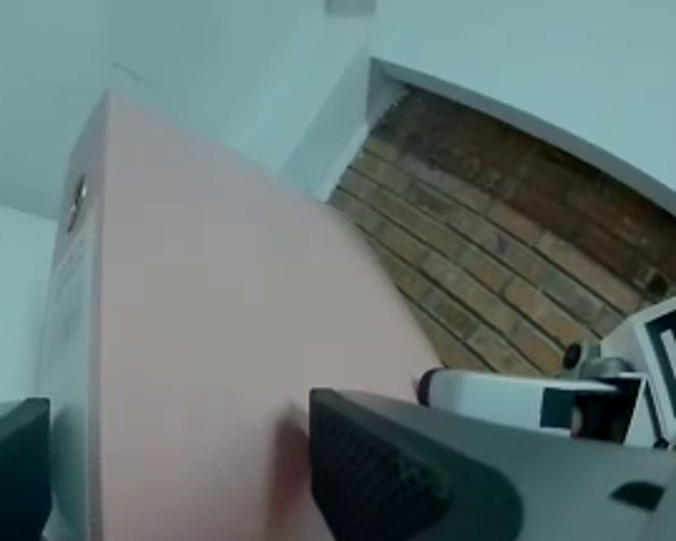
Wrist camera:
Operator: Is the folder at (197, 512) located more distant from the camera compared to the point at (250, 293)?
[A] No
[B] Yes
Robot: A
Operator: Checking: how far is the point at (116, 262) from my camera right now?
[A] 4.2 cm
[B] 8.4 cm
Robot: B
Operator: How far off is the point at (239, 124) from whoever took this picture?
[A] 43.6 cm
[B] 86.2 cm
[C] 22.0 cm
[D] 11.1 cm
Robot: B
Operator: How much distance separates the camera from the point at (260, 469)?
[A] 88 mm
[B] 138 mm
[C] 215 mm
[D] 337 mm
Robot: A
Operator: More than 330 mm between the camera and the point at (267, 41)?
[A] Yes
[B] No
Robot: A
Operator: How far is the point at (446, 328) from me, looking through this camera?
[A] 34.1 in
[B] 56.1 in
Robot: A
